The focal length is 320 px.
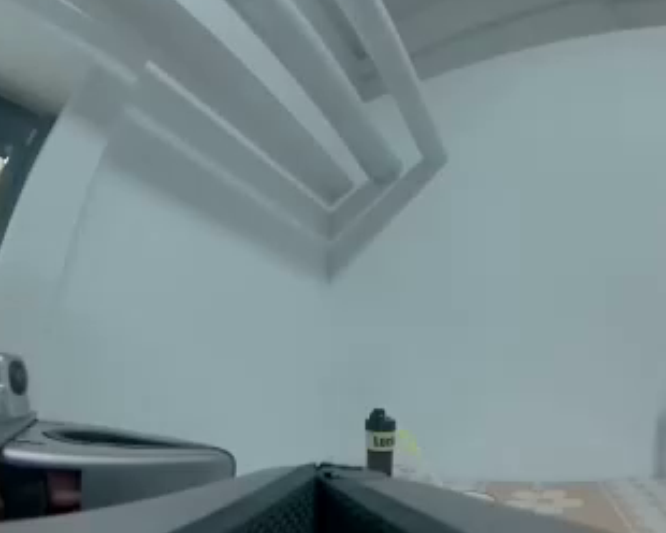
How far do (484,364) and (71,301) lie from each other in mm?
1081

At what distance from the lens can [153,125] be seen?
31.14 inches

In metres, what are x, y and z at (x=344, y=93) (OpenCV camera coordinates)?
(0.040, -0.546, 0.977)

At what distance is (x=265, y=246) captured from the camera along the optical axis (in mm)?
1060

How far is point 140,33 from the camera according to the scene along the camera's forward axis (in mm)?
722

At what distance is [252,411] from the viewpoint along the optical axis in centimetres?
84.6

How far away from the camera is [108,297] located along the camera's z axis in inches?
23.58

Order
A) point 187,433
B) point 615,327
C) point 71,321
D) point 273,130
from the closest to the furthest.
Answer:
point 71,321
point 187,433
point 615,327
point 273,130

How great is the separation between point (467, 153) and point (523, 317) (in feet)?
2.157

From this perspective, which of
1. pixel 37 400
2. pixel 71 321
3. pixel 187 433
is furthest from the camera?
pixel 187 433

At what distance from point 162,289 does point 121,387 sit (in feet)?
0.816

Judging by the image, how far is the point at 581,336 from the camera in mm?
797

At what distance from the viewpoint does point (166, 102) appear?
0.841 m

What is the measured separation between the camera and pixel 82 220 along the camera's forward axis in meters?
0.585

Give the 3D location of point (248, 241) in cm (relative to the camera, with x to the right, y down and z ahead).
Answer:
(-26.6, -8.0, 100.1)

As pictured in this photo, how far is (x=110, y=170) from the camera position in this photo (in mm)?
664

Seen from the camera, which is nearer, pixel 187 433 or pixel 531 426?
pixel 187 433

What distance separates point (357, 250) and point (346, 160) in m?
0.464

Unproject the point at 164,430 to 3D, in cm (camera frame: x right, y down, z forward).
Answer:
(-38.1, 36.6, 61.9)

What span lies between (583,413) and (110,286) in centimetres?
123.3

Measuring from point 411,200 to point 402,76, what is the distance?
47.7cm

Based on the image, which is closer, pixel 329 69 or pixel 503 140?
pixel 329 69

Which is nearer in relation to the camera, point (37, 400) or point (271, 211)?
point (37, 400)
